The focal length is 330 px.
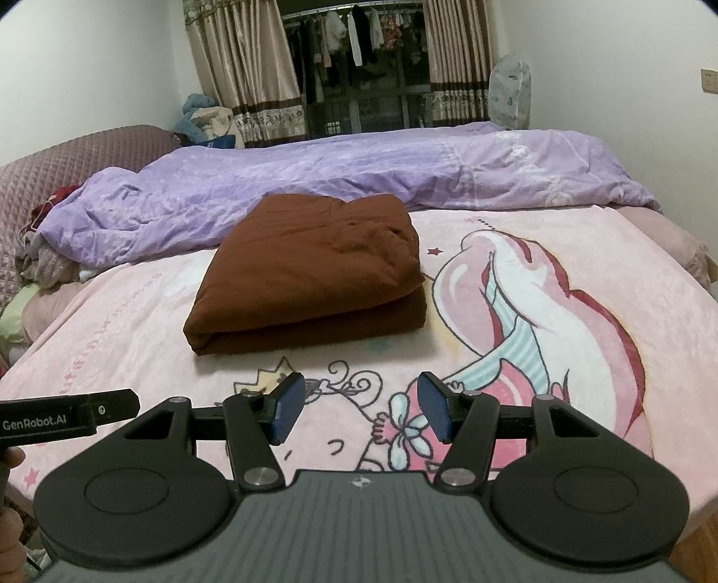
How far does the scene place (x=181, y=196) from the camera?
869 mm

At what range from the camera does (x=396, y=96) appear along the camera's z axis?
3219 millimetres

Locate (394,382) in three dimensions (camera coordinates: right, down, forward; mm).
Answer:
(32, 83, 317)

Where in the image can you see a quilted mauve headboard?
(90, 152)

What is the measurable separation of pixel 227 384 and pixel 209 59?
301.2 centimetres

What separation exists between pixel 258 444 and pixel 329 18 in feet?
11.393

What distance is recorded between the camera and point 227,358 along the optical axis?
371mm

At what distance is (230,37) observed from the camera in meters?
1.898

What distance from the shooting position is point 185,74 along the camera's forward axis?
220.1cm

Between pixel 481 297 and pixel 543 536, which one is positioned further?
pixel 481 297

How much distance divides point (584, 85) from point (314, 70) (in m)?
2.547

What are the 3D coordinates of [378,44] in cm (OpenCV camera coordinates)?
(16.5, -238.5, 248.1)

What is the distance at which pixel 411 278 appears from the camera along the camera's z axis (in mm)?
319

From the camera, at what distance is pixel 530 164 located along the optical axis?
0.744 m

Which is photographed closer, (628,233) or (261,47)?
(628,233)

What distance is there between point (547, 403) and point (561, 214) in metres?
0.664

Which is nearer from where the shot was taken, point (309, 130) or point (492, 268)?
point (492, 268)

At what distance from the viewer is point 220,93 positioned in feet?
7.402
